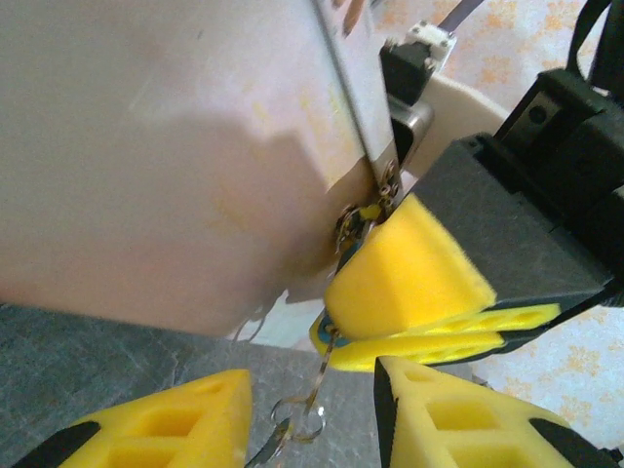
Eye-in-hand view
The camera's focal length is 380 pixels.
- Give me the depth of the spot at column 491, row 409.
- 0.067m
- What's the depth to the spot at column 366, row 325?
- 0.095m
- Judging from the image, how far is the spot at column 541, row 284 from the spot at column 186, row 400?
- 0.088m
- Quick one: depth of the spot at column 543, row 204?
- 0.119m
